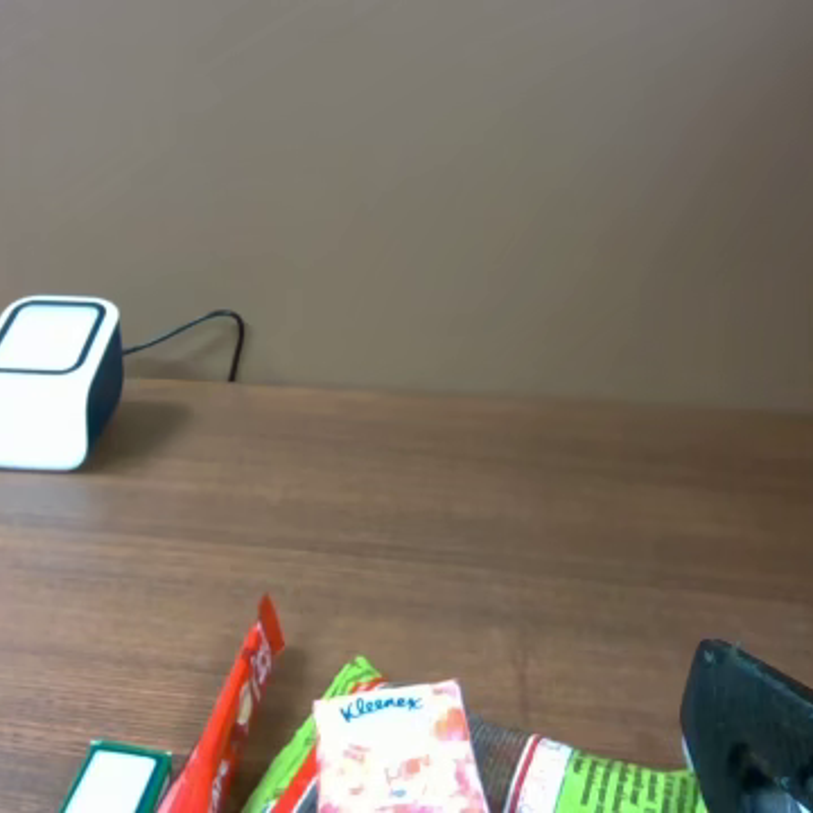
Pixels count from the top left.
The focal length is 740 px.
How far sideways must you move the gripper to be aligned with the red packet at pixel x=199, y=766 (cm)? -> Left 4.6 centimetres.
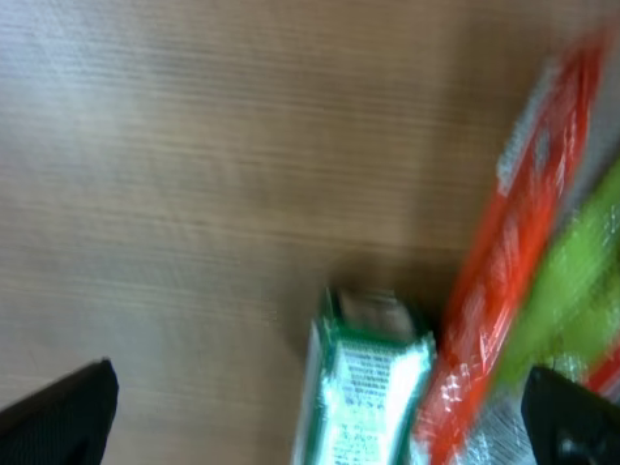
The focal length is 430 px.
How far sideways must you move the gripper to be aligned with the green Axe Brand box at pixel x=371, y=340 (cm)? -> Right 1.5 centimetres.
